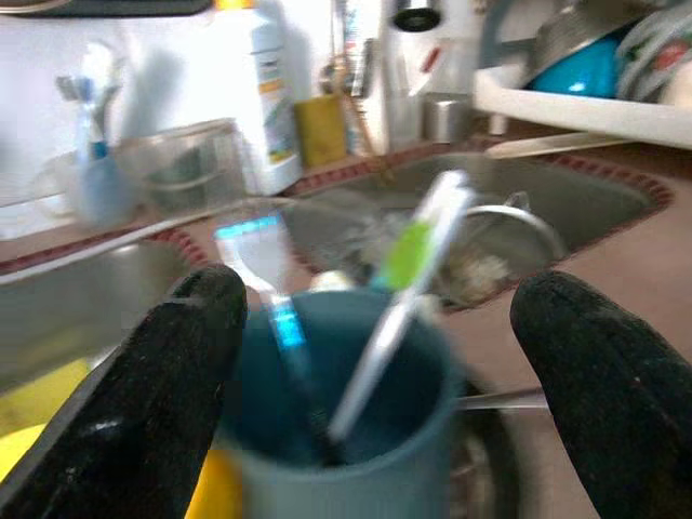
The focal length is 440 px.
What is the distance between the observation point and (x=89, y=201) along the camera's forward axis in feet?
1.522

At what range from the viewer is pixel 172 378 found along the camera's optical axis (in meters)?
0.065

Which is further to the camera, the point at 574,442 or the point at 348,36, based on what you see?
the point at 348,36

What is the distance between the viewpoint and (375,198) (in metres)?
0.624

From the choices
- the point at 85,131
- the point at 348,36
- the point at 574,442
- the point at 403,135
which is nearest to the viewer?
the point at 574,442

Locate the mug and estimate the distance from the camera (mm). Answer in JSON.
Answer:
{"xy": [344, 494], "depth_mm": 117}

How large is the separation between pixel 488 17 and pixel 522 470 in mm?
683

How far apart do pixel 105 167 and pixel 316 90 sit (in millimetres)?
302

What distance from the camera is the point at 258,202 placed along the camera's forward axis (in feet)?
1.686

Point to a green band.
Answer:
[411,254]

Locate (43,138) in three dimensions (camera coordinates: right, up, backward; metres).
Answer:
(-0.337, 0.127, -0.469)

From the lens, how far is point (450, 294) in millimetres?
557

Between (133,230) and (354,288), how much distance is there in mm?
392

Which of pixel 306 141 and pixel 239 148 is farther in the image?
pixel 306 141

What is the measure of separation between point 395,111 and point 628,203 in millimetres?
330

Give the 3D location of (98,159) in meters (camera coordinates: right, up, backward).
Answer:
(-0.266, 0.101, -0.452)

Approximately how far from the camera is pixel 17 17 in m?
0.423

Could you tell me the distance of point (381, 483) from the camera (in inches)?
4.61

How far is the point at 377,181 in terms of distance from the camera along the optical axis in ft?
2.069
